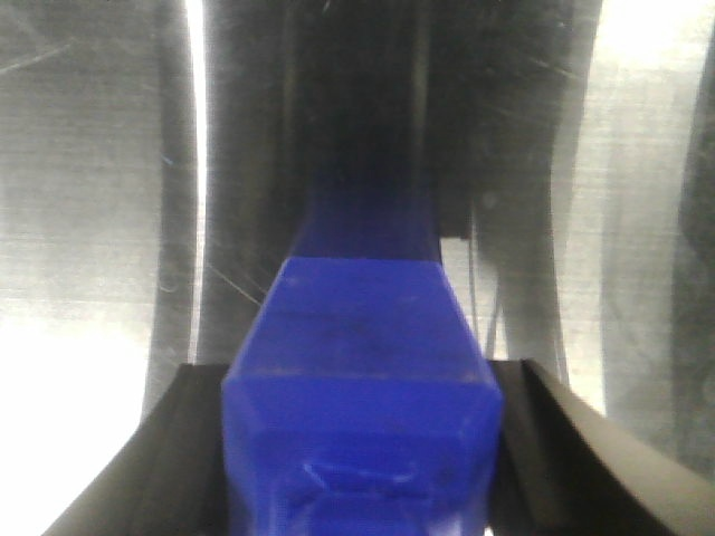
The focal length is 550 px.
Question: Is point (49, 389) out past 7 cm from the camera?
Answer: Yes.

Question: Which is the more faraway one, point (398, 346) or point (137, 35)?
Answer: Point (137, 35).

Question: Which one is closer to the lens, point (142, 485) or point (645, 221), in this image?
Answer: Point (142, 485).

